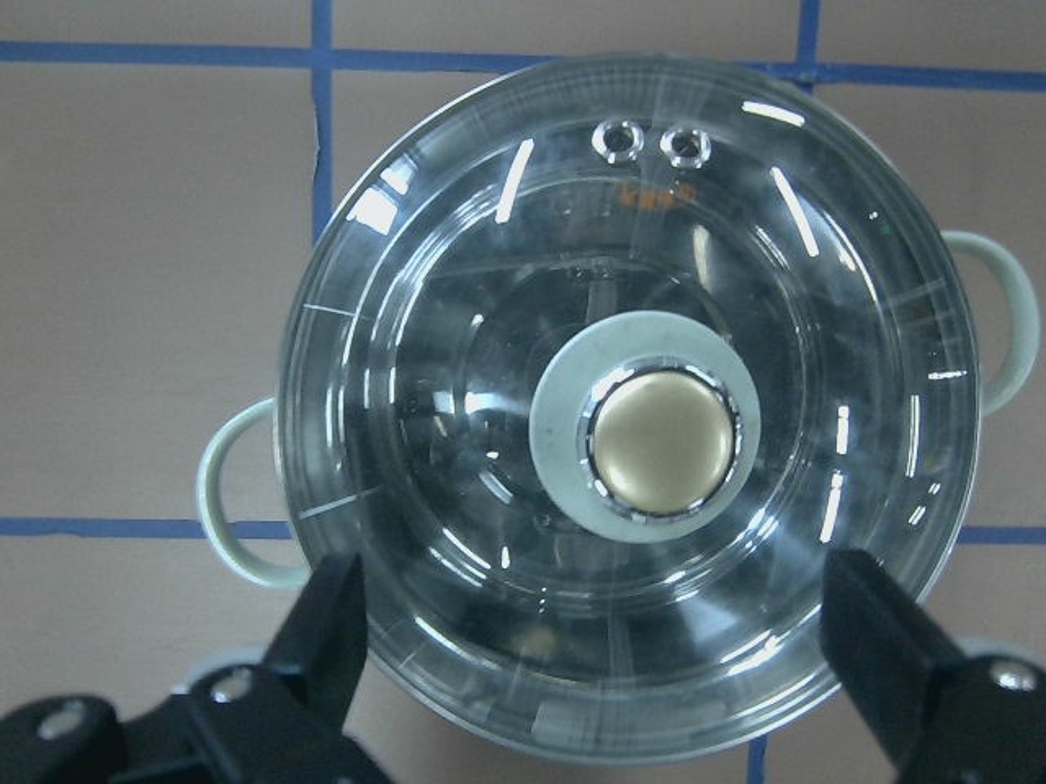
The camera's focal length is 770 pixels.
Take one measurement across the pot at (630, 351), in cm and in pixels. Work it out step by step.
True span ≈ 23.5 cm
Edges: (402, 683), (851, 127)
Span in pixels = sqrt((851 - 402)^2 + (683 - 127)^2) = 715 px
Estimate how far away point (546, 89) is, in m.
0.248
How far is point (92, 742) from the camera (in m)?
0.090
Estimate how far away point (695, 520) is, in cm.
21.7
